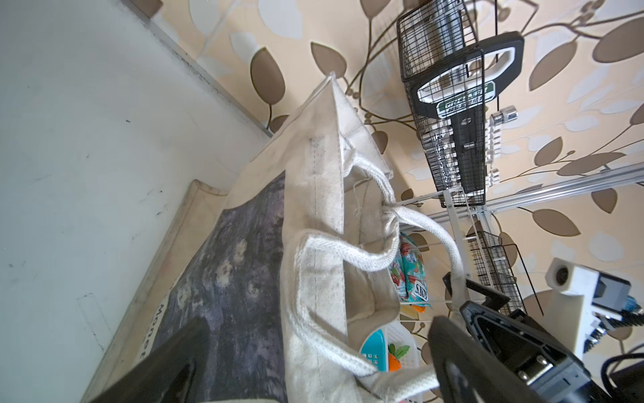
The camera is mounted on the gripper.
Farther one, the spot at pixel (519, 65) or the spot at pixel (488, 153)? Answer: the spot at pixel (488, 153)
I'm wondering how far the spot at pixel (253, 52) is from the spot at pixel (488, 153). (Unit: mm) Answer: 474 mm
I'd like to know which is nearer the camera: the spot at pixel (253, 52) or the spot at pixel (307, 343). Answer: the spot at pixel (307, 343)
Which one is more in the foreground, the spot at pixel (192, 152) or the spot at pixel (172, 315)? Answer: the spot at pixel (172, 315)
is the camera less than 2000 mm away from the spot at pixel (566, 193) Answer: yes
